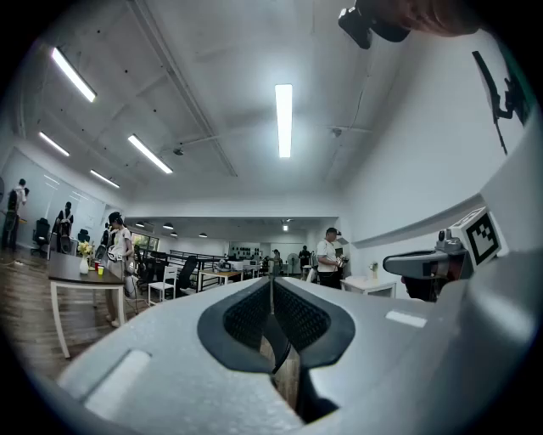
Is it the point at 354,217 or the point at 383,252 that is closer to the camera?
the point at 383,252

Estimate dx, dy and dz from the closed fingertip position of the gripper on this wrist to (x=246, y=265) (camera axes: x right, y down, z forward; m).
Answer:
(-1.110, 2.160, 5.371)

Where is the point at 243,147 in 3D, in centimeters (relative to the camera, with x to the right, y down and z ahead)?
(-65.2, -160.7, 274.4)

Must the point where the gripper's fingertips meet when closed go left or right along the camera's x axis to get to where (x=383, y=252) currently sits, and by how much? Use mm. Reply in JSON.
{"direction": "right", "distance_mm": 1937}

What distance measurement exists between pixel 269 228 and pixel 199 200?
3.142 meters

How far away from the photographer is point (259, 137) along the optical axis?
245.1 centimetres

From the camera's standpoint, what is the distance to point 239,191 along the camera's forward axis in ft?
11.771

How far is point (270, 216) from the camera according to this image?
327.6cm

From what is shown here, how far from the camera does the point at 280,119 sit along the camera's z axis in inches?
58.85

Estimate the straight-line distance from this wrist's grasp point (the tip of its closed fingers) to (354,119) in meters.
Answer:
2.740

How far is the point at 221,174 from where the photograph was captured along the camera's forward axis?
151.18 inches

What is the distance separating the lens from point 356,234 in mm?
2526

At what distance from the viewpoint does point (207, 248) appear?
5436 mm

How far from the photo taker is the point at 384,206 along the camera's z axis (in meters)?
1.685

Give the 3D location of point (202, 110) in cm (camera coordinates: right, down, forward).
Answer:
(-126.0, -193.7, 179.0)

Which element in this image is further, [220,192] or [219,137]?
[220,192]

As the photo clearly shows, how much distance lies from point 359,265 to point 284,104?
330.2 cm

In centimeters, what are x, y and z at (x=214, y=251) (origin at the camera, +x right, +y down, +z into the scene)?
(-255.1, 160.5, 537.2)

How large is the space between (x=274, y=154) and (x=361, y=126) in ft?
6.324

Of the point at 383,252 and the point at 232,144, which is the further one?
the point at 232,144

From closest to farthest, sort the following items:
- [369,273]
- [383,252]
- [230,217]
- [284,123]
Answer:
[284,123]
[383,252]
[369,273]
[230,217]

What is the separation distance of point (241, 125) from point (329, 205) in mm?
2804

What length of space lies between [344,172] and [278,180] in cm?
180.2

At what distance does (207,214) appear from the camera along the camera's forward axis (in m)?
3.485

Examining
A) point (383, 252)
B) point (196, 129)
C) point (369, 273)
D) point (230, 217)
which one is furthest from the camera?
point (230, 217)

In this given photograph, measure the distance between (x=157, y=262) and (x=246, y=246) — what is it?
386.3cm

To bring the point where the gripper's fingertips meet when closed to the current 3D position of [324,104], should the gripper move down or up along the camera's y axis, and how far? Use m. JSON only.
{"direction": "up", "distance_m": 1.841}
